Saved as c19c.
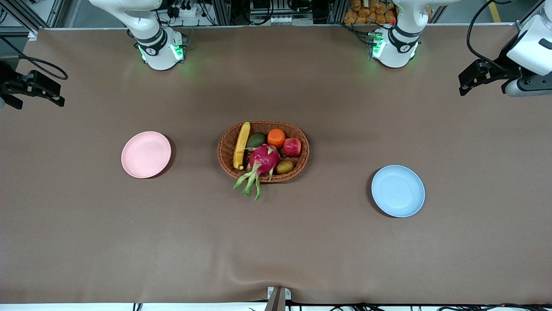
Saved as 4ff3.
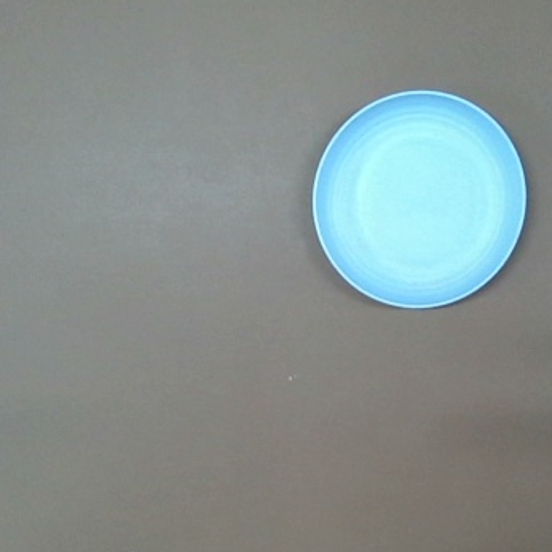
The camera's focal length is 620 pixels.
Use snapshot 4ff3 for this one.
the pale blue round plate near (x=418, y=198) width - 0.203 metres
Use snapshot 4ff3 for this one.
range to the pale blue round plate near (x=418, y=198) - 0.597 metres
